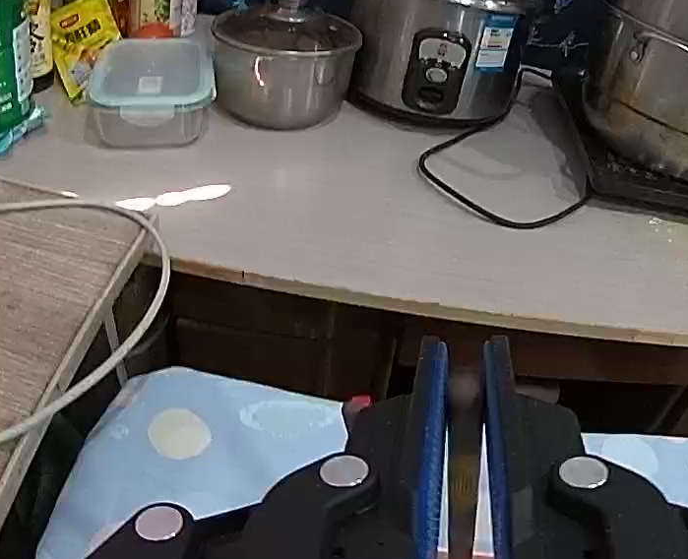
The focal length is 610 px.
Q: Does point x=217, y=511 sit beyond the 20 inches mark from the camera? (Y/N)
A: N
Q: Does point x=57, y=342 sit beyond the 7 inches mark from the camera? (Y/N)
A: Y
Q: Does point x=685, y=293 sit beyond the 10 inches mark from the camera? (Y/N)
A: Y
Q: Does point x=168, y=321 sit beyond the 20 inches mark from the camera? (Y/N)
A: Y
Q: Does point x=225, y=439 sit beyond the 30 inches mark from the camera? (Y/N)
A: N
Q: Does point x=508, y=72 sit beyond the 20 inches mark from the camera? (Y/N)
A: Y
